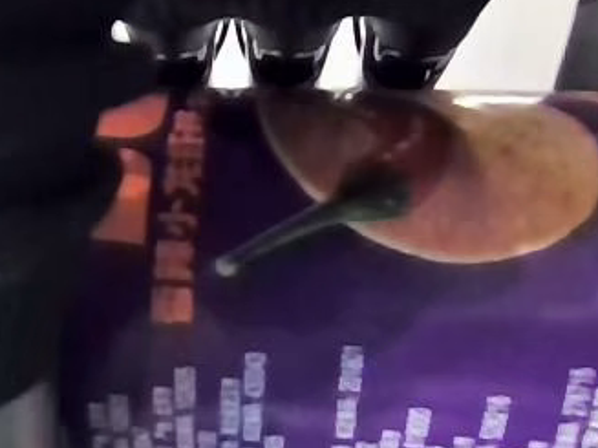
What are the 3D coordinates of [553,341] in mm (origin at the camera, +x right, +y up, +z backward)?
(34, -17, -85)

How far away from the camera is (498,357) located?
0.084 meters

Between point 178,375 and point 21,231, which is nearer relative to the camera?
point 21,231

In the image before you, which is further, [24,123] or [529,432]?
[529,432]

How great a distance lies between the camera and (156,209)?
79mm

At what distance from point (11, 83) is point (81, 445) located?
0.058 metres

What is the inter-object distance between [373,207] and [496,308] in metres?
0.022

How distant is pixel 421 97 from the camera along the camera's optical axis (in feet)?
0.321

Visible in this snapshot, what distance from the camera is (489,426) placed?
86 mm

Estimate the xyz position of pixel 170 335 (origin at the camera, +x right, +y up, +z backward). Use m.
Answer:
(-0.018, -0.016, -0.076)

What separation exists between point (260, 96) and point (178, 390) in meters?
0.049

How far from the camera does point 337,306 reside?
81 millimetres

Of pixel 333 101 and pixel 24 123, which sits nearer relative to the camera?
pixel 24 123

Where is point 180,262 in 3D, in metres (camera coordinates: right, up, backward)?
(-0.017, -0.005, -0.078)

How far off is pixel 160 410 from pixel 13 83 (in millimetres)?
52

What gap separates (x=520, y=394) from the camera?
0.085 m

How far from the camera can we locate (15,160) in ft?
0.152

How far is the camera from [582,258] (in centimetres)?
8.8

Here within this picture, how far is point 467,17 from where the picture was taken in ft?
0.297

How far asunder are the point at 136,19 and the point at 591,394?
84mm

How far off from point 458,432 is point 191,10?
0.072 m
